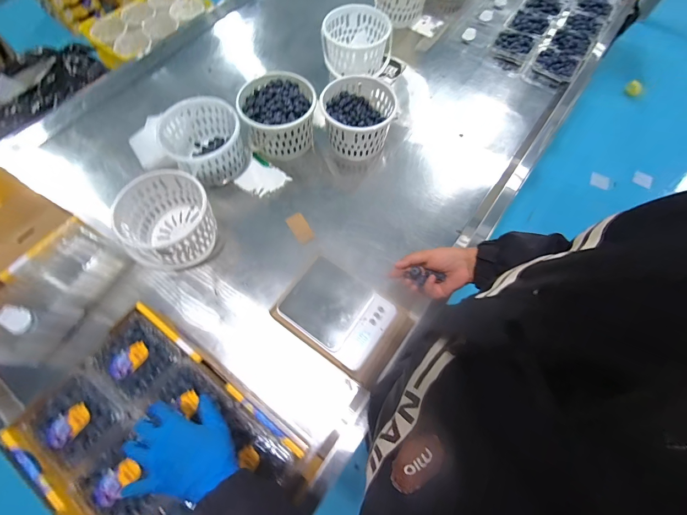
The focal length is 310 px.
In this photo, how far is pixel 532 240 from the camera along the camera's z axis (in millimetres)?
449

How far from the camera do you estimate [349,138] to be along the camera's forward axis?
74.1cm

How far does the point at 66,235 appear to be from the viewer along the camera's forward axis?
641 mm

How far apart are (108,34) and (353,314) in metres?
2.282

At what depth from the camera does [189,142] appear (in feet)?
2.601

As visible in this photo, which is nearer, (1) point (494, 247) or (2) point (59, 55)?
(1) point (494, 247)

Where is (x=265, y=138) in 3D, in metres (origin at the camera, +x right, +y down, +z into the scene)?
(-0.184, -0.279, 0.736)

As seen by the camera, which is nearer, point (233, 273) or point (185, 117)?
point (233, 273)

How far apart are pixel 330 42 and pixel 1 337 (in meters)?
0.965

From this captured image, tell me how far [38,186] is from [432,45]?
1.325 meters

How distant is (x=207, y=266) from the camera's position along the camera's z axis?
70.0 cm

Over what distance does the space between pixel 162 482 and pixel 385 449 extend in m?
0.323

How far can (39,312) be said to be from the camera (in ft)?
1.885

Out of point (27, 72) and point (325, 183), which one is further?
point (27, 72)

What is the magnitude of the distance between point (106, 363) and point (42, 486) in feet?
0.583

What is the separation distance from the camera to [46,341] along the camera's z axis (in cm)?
58.0

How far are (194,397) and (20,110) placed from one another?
5.613 feet

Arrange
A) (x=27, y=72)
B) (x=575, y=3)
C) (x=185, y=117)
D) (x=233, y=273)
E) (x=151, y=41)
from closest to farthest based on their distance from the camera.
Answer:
1. (x=233, y=273)
2. (x=185, y=117)
3. (x=575, y=3)
4. (x=27, y=72)
5. (x=151, y=41)

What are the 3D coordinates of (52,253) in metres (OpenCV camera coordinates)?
(-0.581, -0.007, 0.627)

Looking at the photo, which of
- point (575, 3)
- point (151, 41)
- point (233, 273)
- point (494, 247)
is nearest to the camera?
point (494, 247)

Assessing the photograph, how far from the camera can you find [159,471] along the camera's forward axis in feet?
1.290

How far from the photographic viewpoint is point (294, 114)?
0.735 meters

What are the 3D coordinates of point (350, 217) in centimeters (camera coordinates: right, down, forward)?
(1.7, -9.6, 75.5)
